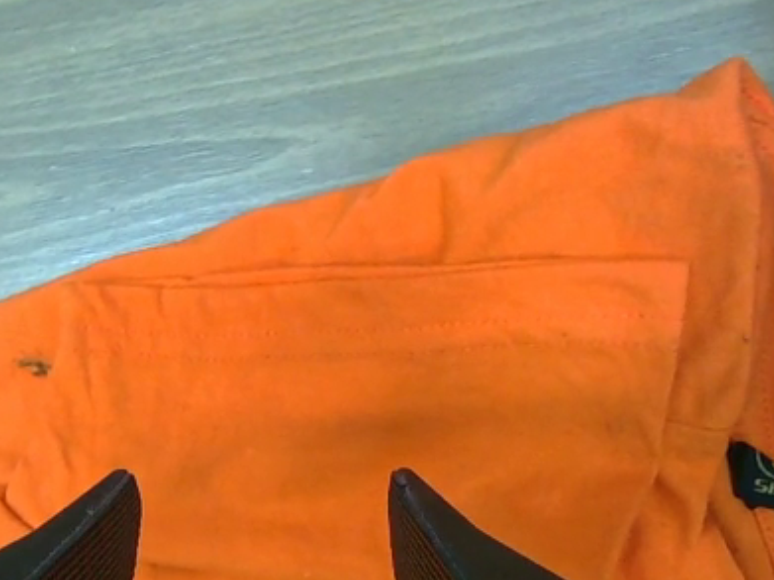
Compute the distance between the fingertips and the pinched orange cloth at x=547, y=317.
1: 5.1 centimetres
2: 13.6 centimetres
3: 22.3 centimetres
4: 8.4 centimetres
4
